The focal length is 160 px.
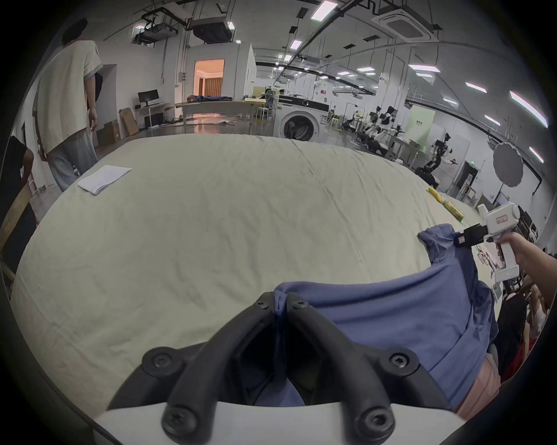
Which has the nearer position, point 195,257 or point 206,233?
point 195,257

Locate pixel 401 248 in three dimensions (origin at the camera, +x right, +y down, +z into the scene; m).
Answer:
(0.278, 0.058, 0.305)

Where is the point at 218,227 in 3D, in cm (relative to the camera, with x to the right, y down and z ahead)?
(-10.4, 0.8, 26.8)

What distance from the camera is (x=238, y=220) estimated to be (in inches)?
11.41

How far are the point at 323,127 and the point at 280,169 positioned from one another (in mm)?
1604

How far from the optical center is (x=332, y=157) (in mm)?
672

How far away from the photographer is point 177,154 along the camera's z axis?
0.48 meters

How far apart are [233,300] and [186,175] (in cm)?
34.9

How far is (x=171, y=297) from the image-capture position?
16.6 centimetres

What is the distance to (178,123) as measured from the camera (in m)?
4.02

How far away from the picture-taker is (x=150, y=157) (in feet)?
1.48

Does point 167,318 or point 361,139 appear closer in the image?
point 167,318

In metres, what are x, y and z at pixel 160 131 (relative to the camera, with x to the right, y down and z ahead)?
(-3.361, -2.596, 3.392)

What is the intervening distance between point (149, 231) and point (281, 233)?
238 millimetres

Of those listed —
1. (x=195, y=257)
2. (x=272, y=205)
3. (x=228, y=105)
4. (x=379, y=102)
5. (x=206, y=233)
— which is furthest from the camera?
(x=379, y=102)

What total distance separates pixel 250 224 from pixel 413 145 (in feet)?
18.46

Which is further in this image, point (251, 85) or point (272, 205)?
point (251, 85)

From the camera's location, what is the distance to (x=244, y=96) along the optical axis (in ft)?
15.80

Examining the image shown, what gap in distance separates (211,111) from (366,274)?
1.78 meters

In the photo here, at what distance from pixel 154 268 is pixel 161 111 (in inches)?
248.26

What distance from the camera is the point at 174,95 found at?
367.8 cm

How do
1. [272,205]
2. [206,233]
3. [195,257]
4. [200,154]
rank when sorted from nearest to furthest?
[195,257] → [206,233] → [272,205] → [200,154]

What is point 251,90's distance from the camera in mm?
5112
